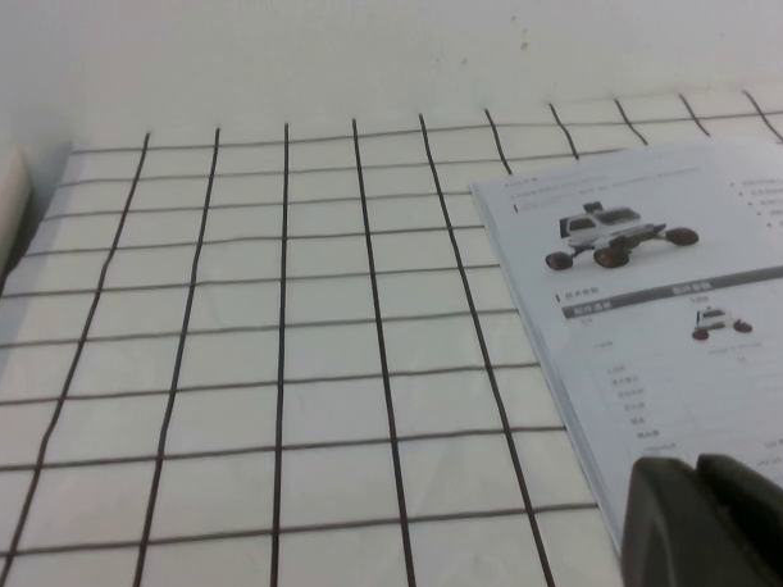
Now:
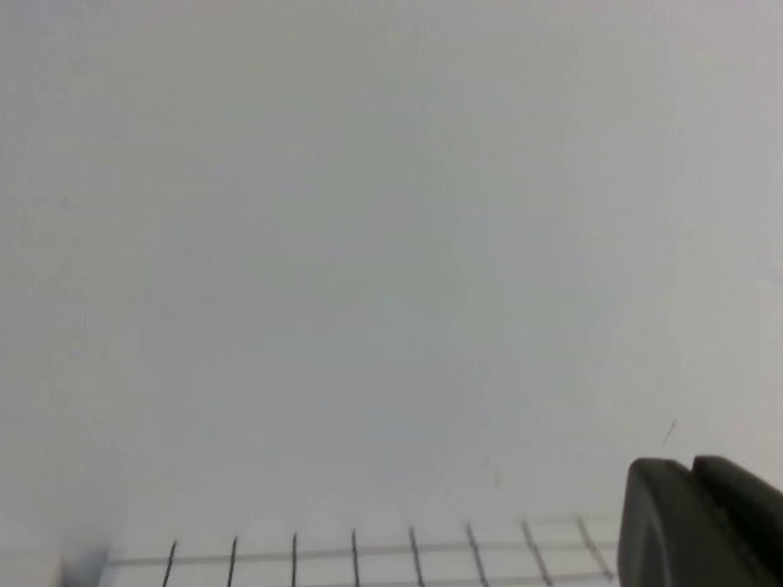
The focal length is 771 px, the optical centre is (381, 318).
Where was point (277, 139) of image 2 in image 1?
out of view
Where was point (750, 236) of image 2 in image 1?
out of view
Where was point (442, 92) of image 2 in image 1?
out of view
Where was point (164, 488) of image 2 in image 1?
[121, 56]
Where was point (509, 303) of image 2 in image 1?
out of view
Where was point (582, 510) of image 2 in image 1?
[619, 78]
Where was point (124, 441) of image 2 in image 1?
out of view
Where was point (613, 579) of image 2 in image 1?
[651, 150]
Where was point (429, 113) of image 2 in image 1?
out of view
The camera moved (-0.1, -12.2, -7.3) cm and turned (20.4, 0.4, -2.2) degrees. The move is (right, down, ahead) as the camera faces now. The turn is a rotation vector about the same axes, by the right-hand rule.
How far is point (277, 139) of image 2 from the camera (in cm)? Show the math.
In image 1: out of view, so can't triangulate
Depth ≈ 52.4 cm
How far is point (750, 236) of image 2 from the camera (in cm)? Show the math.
In image 1: out of view, so can't triangulate
Depth ≈ 58.7 cm
